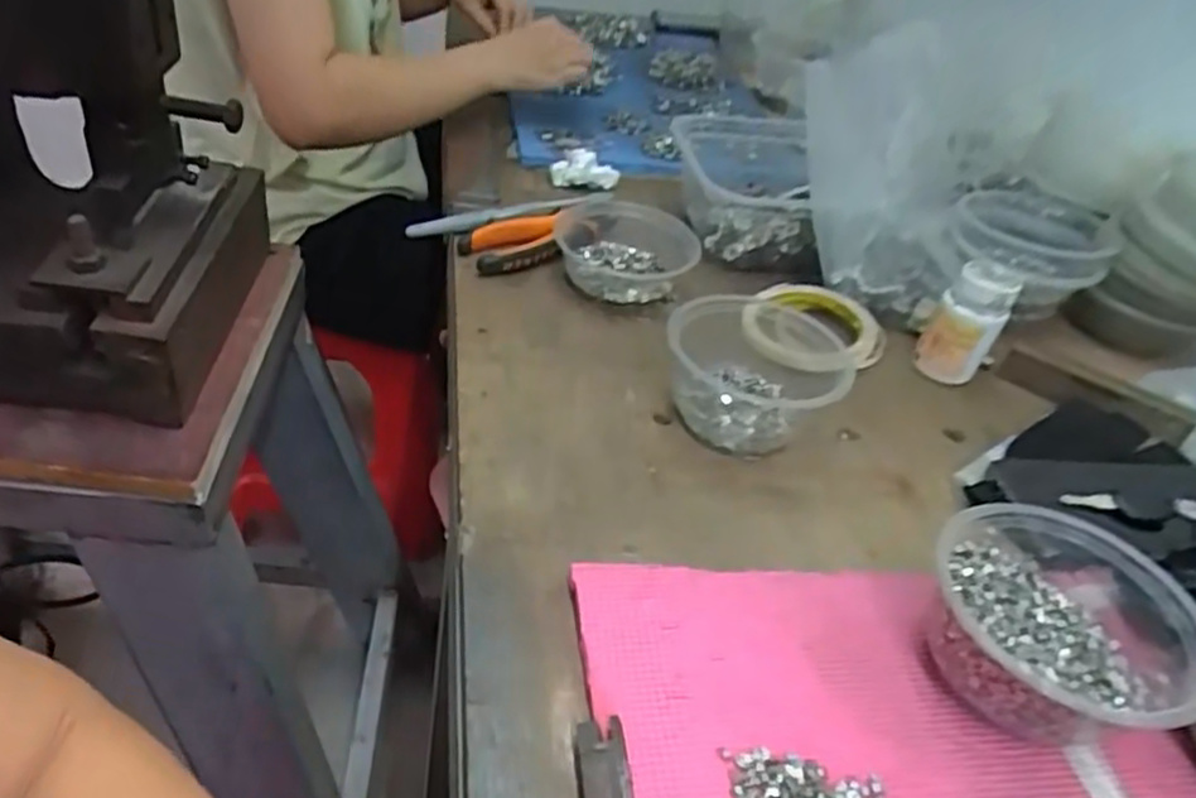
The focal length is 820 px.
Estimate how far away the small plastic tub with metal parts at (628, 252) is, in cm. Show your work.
Edge pixels: (561, 252), (701, 252)
Real span ~ 11.7 cm
Span in the image = 701 - 561 = 140 px
Depth = focal length * real span / span in the image = 820 * 11.7 / 140 = 68.5 cm
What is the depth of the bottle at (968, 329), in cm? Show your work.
Edge pixels: (1002, 265), (931, 379)
Real span ~ 9.9 cm
Span in the image = sqrt((1002 - 931)**2 + (379 - 265)**2) = 134 px
Depth = focal length * real span / span in the image = 820 * 9.9 / 134 = 60.6 cm
